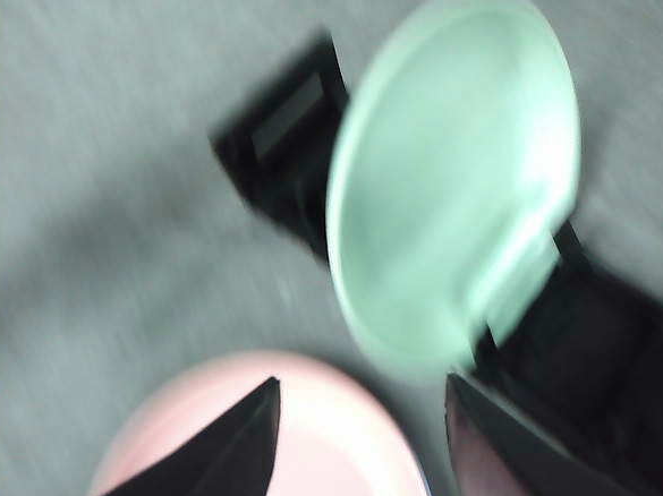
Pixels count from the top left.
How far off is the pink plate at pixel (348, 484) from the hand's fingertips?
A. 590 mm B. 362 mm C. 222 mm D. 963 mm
C.
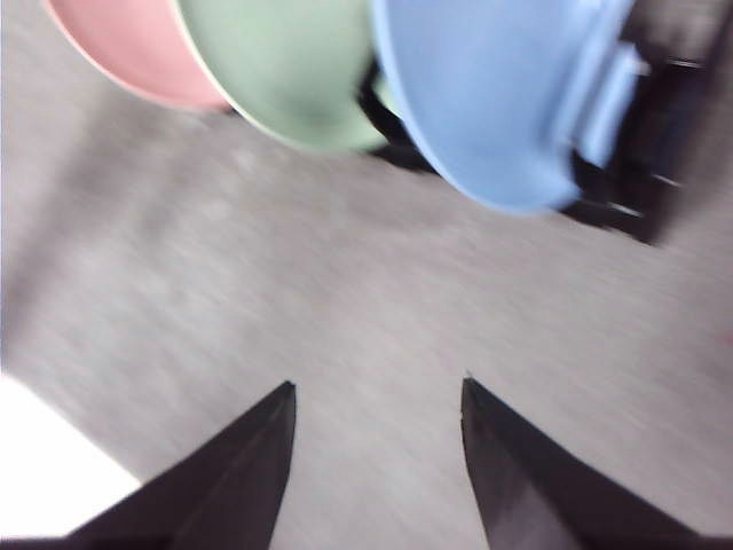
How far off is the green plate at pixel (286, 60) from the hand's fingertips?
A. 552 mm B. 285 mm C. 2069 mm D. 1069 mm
B.
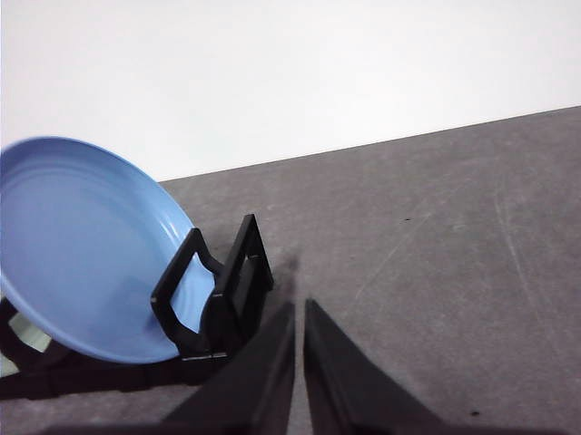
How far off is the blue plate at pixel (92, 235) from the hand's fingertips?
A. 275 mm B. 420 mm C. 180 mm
A.
